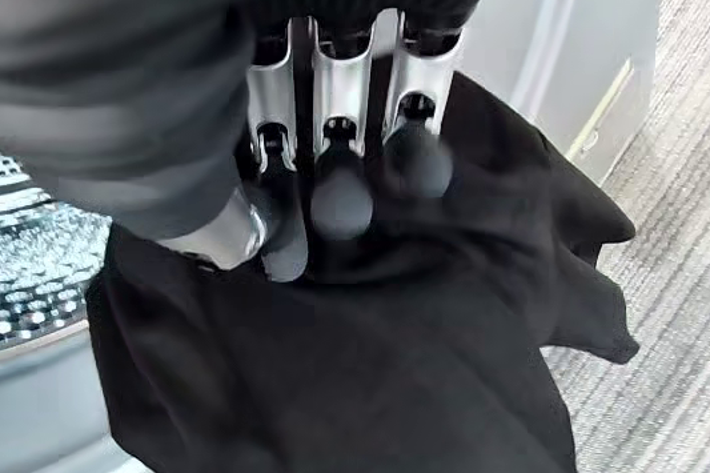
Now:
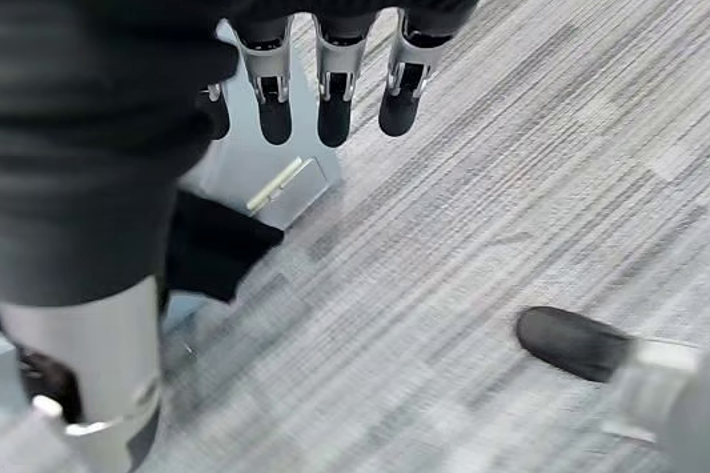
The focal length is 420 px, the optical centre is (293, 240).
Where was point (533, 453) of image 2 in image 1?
out of view
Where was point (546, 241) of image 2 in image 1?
out of view
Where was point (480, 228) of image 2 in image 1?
out of view
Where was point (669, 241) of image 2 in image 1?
out of view
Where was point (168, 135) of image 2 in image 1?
on the gripper
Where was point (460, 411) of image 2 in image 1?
out of view
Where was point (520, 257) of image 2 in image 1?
out of view
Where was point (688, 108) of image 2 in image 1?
out of view
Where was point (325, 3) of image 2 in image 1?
on the gripper
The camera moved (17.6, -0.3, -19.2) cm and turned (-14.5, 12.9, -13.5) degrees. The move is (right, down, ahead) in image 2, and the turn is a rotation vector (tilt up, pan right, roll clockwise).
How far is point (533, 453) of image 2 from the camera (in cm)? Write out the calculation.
Same point in image 1: out of view, so can't triangulate
Depth by eye ≈ 46.7 cm
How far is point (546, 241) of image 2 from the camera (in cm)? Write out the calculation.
Same point in image 1: out of view, so can't triangulate
Depth by eye ≈ 51.4 cm
